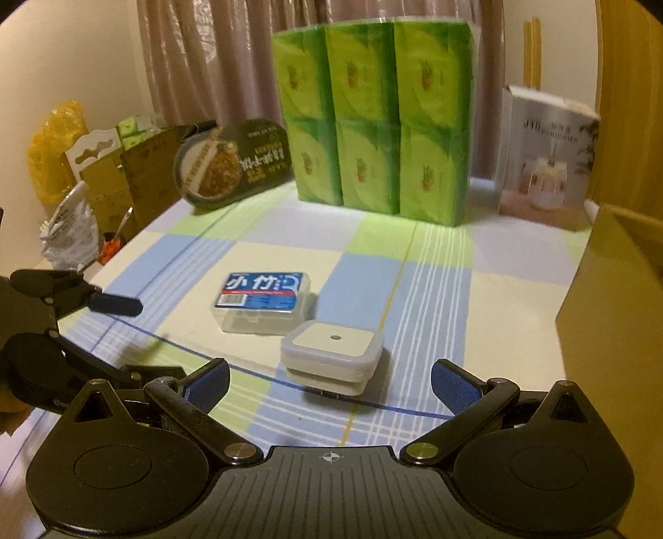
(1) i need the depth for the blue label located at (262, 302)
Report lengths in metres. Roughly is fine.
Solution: Somewhere near 0.26 m.
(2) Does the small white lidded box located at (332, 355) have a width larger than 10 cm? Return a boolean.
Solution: false
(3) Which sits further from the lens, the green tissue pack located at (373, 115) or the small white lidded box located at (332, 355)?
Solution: The green tissue pack is deeper.
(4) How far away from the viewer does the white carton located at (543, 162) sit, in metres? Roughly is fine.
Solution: The camera is 0.31 m from the white carton located at (543, 162).
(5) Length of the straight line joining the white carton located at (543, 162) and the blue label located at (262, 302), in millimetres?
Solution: Looks like 385 mm.
